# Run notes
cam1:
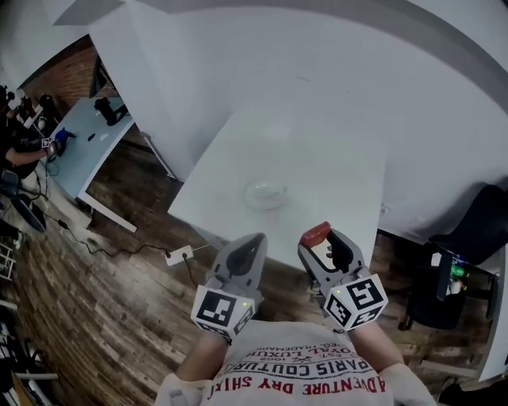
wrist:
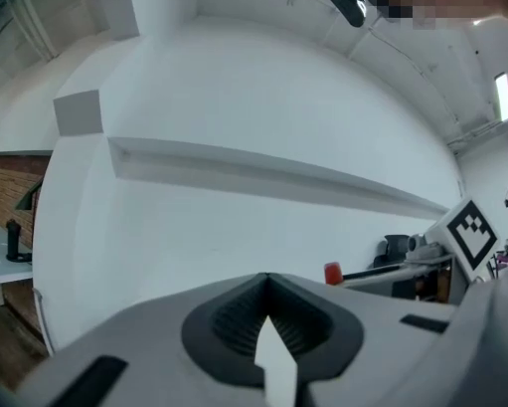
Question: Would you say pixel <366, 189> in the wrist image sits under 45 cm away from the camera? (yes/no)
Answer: No

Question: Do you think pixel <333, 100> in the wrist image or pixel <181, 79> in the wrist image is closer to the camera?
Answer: Out of pixel <333, 100> in the wrist image and pixel <181, 79> in the wrist image, closest to the camera is pixel <181, 79> in the wrist image.

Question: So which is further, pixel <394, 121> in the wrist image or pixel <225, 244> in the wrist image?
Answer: Of the two, pixel <394, 121> in the wrist image and pixel <225, 244> in the wrist image, the farther is pixel <394, 121> in the wrist image.

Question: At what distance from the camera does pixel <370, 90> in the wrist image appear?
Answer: Along the camera's viewing axis, pixel <370, 90> in the wrist image is 99 cm out.

